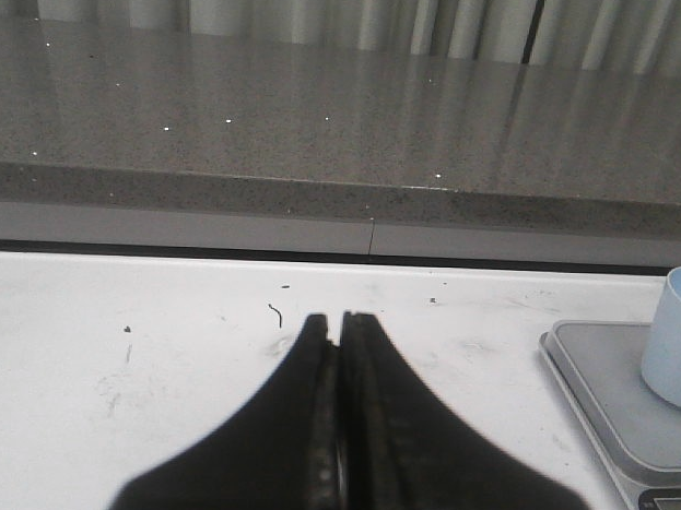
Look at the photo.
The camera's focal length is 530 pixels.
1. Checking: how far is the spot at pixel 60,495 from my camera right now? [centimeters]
33.0
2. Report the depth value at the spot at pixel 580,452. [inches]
15.4
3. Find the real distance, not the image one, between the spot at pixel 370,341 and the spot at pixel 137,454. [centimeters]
30.8
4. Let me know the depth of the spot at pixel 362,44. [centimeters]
104.0
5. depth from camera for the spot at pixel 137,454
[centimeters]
35.8
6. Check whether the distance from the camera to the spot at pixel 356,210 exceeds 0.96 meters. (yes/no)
no
